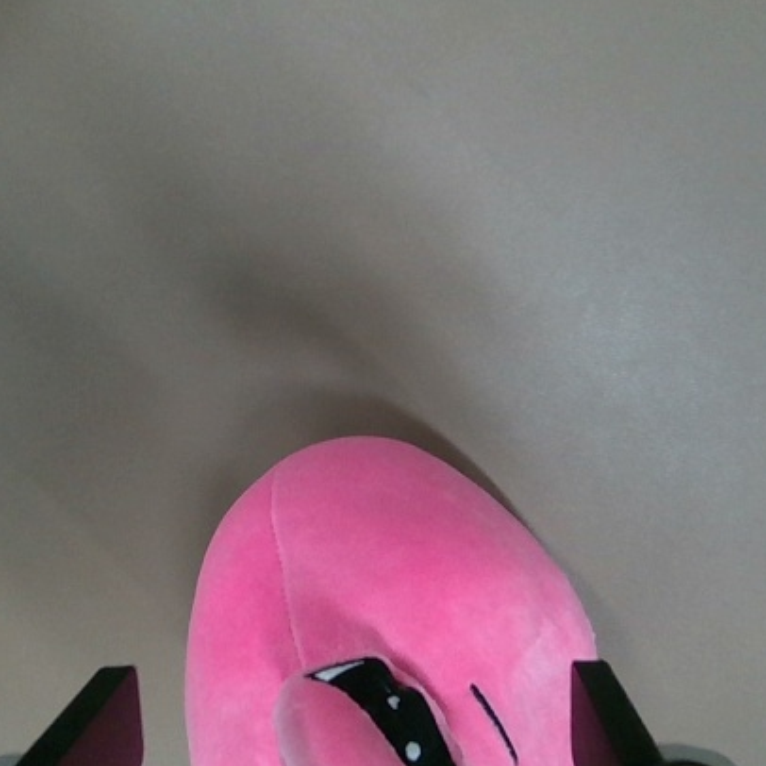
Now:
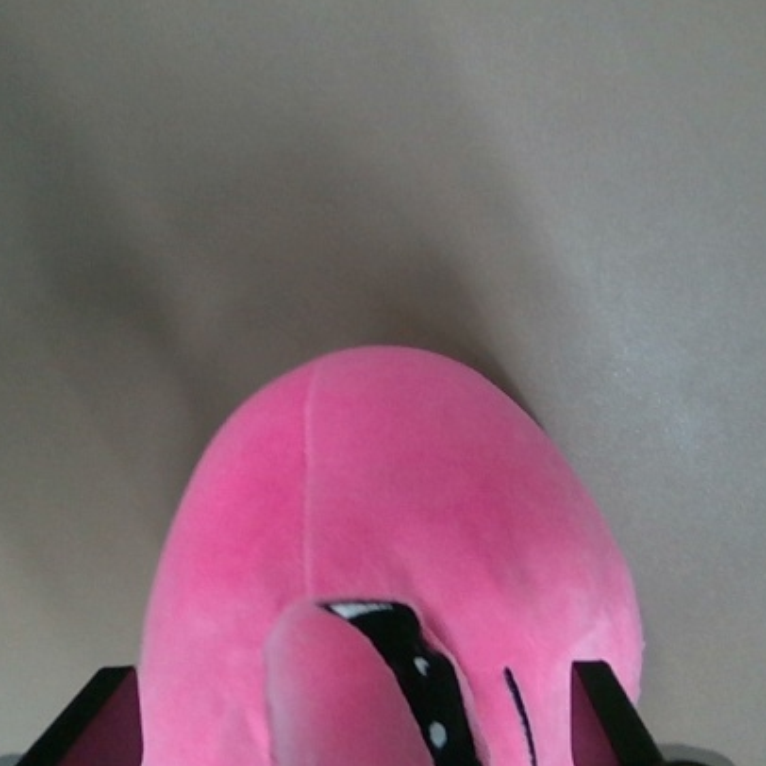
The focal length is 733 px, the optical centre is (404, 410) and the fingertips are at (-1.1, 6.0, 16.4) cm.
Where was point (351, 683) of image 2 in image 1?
[337, 729]
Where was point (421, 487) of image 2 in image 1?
[373, 561]
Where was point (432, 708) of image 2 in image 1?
[406, 732]
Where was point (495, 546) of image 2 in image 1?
[441, 592]
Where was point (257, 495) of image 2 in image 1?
[248, 594]
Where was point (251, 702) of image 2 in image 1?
[277, 759]
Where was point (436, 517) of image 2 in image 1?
[390, 582]
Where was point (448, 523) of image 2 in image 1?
[400, 584]
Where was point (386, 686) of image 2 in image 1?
[363, 725]
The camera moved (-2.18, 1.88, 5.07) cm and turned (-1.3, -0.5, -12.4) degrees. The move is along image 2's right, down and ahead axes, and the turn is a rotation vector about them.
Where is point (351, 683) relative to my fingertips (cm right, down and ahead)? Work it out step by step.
Match in image 1: (337, 729)
Lens distortion: small
With the camera's turn undone = (337, 729) rotated by (1.3, 0.5, 12.4) degrees = (280, 688)
Parallax in x = 280 - 351 = -71 px
Pixels from centre = 280 - 404 = -124 px
Depth = (focal length · move right - pixels from centre · move ahead) / parallax = (733 · (-2.18) - (-124) · 5.07) / (-71) = (-1597.94 - (-628.68)) / (-71) = -969.26 / (-71) = 13.7 cm
Right of the camera = (x - centre x) · depth / focal length = (351 - 404) · 13.7 / 733 = -1.0 cm
Down from the camera = (y - centre y) · depth / focal length = (683 - 410) · 13.7 / 733 = 5.1 cm
From the fingertips = (right, down, depth) - fingertips = (-1.0, 5.1, 13.7) - (-1.1, 6.0, 16.4) = (0.1, -0.9, -2.7) cm
Is that point where the fingertips would close? maybe
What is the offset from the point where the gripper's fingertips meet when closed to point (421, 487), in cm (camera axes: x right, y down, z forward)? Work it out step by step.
Match in image 1: (373, 561)
Lens distortion: small
With the camera's turn undone = (373, 561) rotated by (1.3, 0.5, 12.4) degrees = (350, 534)
Parallax in x = 350 - 421 = -71 px
Pixels from centre = 350 - 404 = -54 px
Depth = (focal length · move right - pixels from centre · move ahead) / parallax = (733 · (-2.18) - (-54) · 5.07) / (-71) = (-1597.94 - (-273.78)) / (-71) = -1324.16 / (-71) = 18.7 cm
Right of the camera = (x - centre x) · depth / focal length = (421 - 404) · 18.7 / 733 = 0.4 cm
Down from the camera = (y - centre y) · depth / focal length = (487 - 410) · 18.7 / 733 = 2.0 cm
From the fingertips = (right, down, depth) - fingertips = (0.4, 2.0, 18.7) - (-1.1, 6.0, 16.4) = (1.5, -4.0, 2.3) cm
Is that point where the fingertips would close? no
